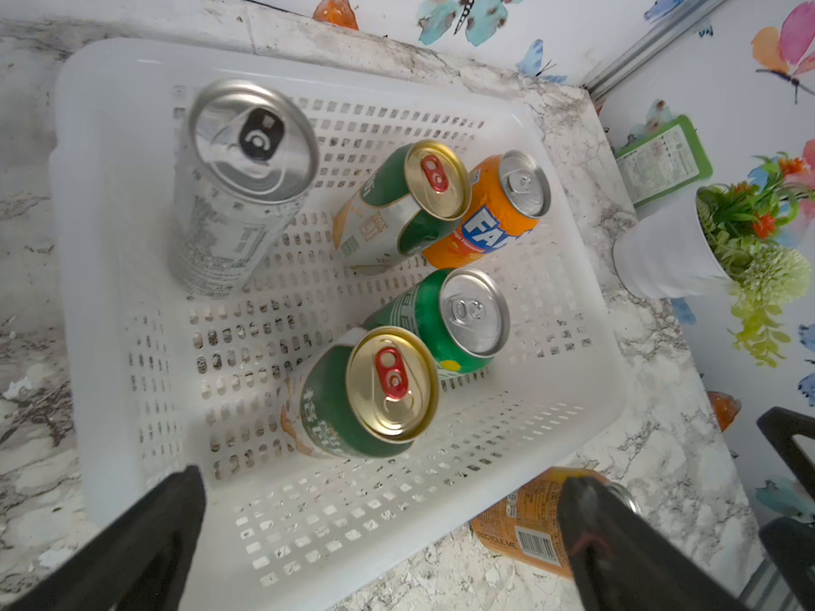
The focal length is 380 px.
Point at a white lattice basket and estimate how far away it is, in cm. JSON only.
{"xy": [178, 367], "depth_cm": 24.5}
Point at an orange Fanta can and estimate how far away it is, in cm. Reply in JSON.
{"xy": [509, 205], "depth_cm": 28.1}
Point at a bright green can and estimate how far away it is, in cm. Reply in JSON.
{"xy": [452, 307], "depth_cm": 22.7}
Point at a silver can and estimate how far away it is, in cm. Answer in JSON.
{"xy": [246, 146], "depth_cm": 15.5}
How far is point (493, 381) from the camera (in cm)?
36.0
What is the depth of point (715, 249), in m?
0.448
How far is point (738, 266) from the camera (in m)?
0.440
